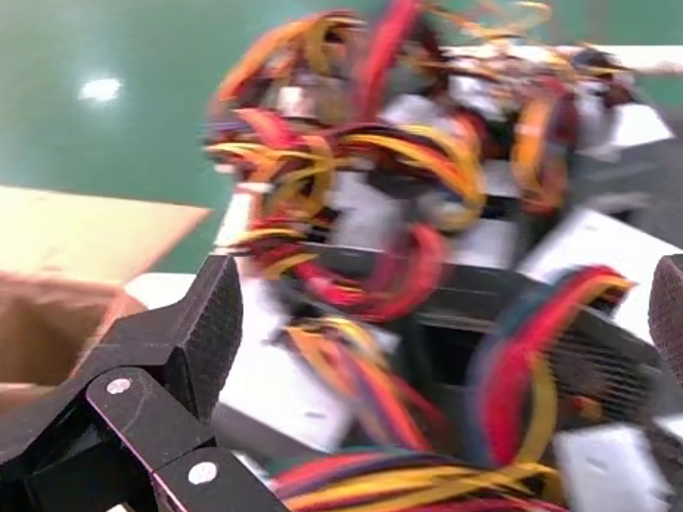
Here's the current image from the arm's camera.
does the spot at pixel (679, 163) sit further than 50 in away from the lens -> No.
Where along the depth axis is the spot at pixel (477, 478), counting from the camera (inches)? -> 9.0 in.
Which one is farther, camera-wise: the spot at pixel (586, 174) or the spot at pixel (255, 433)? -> The spot at pixel (586, 174).
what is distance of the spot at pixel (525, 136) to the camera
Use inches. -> 12.3 in.
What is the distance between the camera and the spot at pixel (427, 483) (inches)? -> 8.9 in.
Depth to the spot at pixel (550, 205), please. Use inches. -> 13.0 in.
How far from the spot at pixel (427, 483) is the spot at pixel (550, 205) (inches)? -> 6.7 in.
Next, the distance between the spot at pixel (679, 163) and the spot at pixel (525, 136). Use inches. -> 13.0 in.
